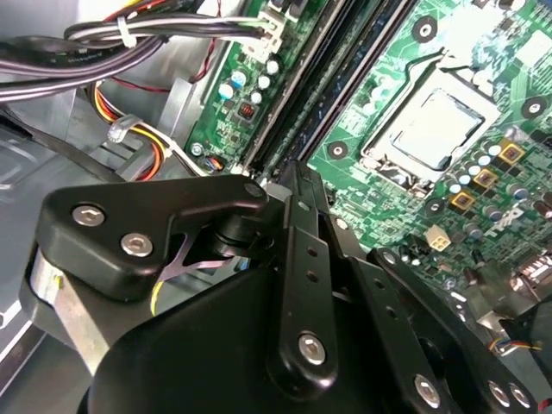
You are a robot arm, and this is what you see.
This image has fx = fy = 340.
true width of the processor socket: 0.05m.
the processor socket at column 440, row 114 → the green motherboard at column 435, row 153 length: 0.02m.
